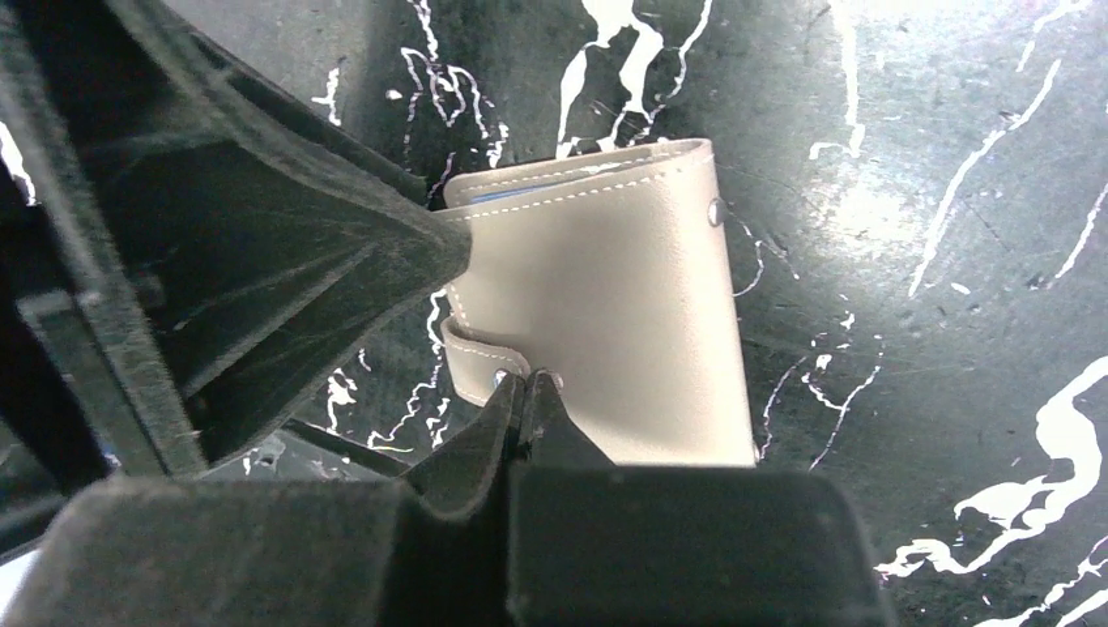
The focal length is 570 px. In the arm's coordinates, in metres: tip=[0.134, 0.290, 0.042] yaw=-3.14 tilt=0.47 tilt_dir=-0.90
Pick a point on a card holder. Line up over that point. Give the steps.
Card holder: pixel (589, 294)
Spot straight below the gripper: (536, 367)
Offset right in the image ≈ 0.014 m
Offset up in the image ≈ 0.025 m
Image right, in the arm's axes = (cos(yaw), sin(yaw)) = (cos(-3.14), sin(-3.14)) = (-1.000, -0.002)
Image up, in the arm's axes = (-sin(yaw), cos(yaw)) = (0.002, -1.000)
Move = offset right × image right + offset up × image up = 0.014 × (-1.000, -0.002) + 0.025 × (0.002, -1.000) = (-0.014, -0.025) m
New position = tip + move = (0.134, 0.290) + (-0.014, -0.025) = (0.120, 0.265) m
Length of the move = √((-0.014)² + (-0.025)²) = 0.029 m
Already lined up (within 0.02 m)? 0.029 ≥ 0.02, so no
